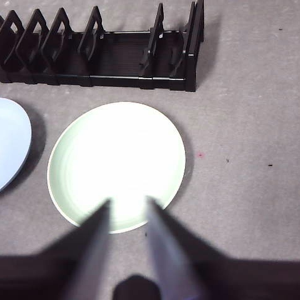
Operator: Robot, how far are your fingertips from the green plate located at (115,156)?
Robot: Approx. 0.294 metres
